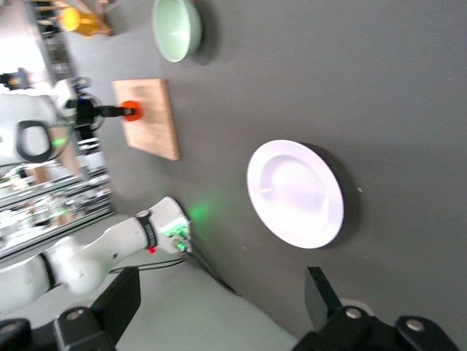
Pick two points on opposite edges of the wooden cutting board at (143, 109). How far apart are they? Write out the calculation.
Real size ≈ 24.0 cm
Edges: (138, 79), (152, 153)
Size in pixels = sqrt((152 - 138)^2 + (153 - 79)^2) = 75 px
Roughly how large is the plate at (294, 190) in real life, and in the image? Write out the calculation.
Real size ≈ 21.7 cm
Edges: (254, 153), (336, 235)
Size in pixels = sqrt((336 - 254)^2 + (235 - 153)^2) = 116 px
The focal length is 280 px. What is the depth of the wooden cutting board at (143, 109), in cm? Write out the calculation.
Distance = focal length * real size / size in pixels = 280 * 24.0 / 75 = 89.6 cm
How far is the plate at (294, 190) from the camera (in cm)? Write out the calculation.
Distance = focal length * real size / size in pixels = 280 * 21.7 / 116 = 52.4 cm
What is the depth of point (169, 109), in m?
0.81
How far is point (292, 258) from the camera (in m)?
0.65
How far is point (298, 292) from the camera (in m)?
0.67
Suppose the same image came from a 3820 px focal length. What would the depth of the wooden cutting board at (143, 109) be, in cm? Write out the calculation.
Distance = focal length * real size / size in pixels = 3820 * 24.0 / 75 = 1222.4 cm
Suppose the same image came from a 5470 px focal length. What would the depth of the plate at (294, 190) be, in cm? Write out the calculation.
Distance = focal length * real size / size in pixels = 5470 * 21.7 / 116 = 1023.3 cm
